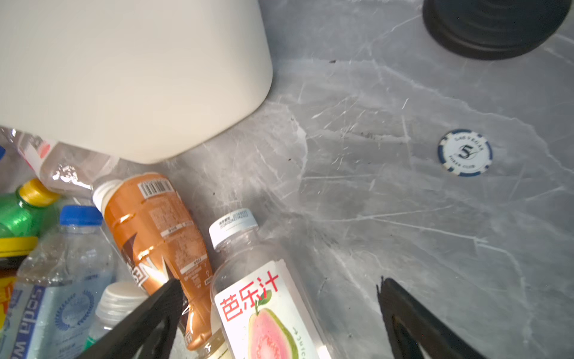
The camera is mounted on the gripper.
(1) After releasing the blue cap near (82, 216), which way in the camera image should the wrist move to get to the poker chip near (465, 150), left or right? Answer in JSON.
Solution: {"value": "right"}
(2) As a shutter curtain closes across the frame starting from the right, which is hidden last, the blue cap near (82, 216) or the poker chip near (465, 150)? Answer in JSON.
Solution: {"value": "the blue cap"}
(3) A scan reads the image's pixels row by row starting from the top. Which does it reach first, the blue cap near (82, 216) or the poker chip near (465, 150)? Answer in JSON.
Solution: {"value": "the poker chip"}
